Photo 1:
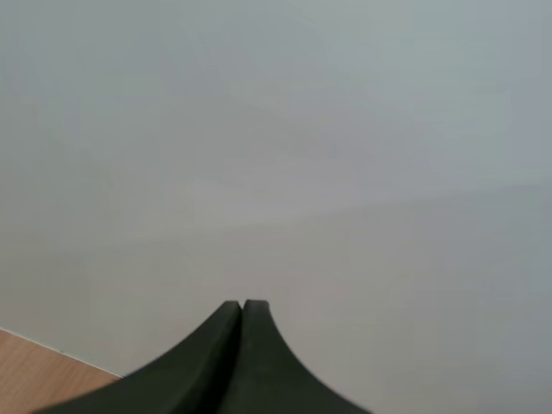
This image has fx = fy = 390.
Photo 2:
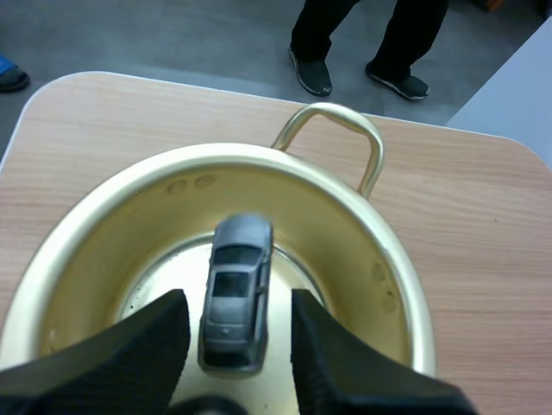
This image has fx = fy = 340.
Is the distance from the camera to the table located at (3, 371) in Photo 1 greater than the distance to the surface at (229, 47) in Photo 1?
yes

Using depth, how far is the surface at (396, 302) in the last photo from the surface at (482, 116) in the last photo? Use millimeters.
My estimate is 381 millimetres.

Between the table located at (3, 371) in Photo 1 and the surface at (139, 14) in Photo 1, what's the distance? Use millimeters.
Straight line: 434 millimetres.

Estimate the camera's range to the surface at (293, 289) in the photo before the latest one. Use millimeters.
About 312 millimetres from the camera.

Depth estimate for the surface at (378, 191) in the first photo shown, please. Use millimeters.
The surface at (378, 191) in the first photo shown sits about 243 millimetres away.

